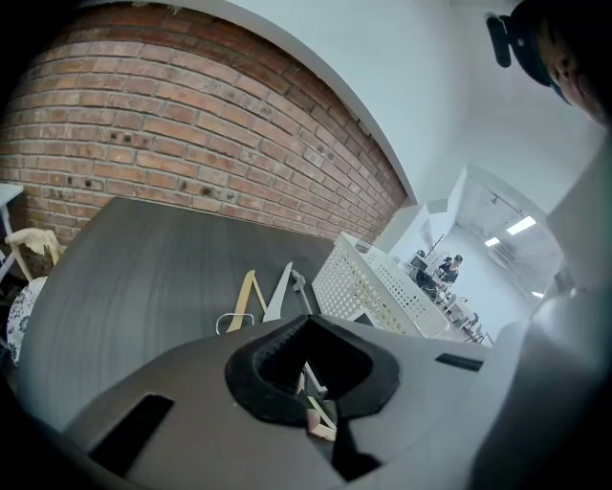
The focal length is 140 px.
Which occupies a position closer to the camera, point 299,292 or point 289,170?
point 299,292

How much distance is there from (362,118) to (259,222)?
0.69 meters

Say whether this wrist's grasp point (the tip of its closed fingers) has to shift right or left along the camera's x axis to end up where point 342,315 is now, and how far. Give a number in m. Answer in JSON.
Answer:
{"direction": "right", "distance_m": 0.083}

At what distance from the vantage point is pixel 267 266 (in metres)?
0.46

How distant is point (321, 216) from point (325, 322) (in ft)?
2.66

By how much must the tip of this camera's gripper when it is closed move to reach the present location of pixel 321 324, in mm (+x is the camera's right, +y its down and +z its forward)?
(3, 2, -18)

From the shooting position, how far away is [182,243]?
1.108 ft

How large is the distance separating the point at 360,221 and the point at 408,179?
0.48 metres

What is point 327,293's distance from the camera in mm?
404

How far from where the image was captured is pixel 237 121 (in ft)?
1.25

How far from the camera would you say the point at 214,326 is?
0.23 m

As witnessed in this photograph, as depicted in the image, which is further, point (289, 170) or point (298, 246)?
point (298, 246)

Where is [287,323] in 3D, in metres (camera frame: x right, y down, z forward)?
(-0.013, 0.055, 0.092)

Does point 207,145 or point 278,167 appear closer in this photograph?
point 207,145

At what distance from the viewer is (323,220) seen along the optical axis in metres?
0.90

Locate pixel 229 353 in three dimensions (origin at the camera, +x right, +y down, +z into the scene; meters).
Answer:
(-0.034, 0.049, 0.051)

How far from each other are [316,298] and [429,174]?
140.8cm

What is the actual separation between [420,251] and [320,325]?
3804mm

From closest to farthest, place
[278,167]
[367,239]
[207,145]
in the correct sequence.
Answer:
[207,145] → [278,167] → [367,239]

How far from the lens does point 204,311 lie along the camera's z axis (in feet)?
0.79

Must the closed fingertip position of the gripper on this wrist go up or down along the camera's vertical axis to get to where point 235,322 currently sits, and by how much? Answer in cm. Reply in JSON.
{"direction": "down", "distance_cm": 10.3}

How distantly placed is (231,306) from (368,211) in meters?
1.11

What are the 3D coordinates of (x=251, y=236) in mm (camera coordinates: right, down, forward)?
(-216, -30, 556)

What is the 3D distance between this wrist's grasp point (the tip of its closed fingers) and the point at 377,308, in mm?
212

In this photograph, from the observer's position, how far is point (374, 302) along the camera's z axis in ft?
0.88

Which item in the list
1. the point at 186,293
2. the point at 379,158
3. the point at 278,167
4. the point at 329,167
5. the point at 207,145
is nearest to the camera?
the point at 186,293

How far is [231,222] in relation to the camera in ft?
1.85
